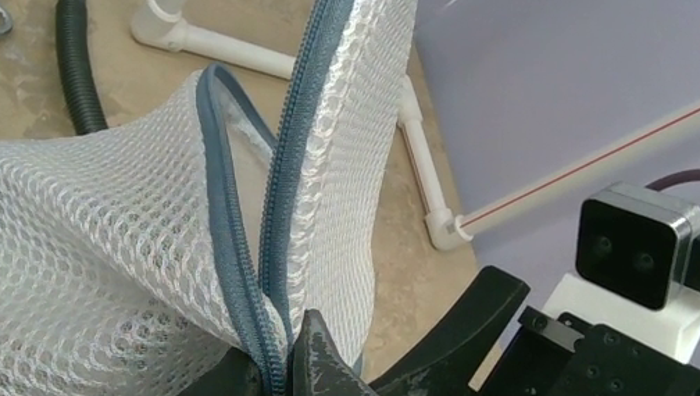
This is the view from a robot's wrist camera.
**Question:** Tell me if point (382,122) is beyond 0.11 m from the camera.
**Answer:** yes

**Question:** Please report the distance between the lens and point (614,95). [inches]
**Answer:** 29.1 in

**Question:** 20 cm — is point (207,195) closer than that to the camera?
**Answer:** yes

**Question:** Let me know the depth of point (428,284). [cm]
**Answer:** 70.5 cm

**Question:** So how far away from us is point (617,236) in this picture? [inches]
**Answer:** 9.7 in

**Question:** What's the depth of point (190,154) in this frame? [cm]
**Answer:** 13.9 cm

